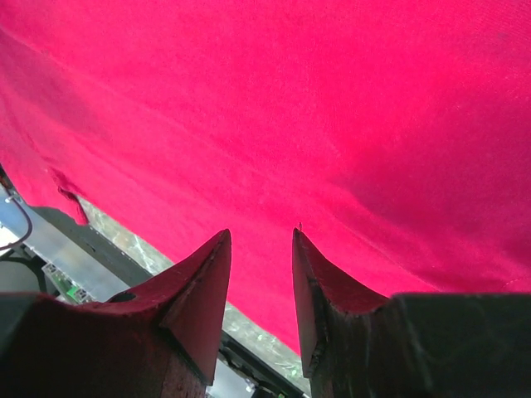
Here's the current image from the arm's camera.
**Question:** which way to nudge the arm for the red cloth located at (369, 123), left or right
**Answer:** Hmm, right.

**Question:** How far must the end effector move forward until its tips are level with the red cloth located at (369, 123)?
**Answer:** 0.034 metres in the pointing direction.

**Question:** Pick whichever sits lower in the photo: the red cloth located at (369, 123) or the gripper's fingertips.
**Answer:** The gripper's fingertips are lower in the photo.

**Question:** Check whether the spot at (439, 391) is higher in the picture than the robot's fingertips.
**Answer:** No.

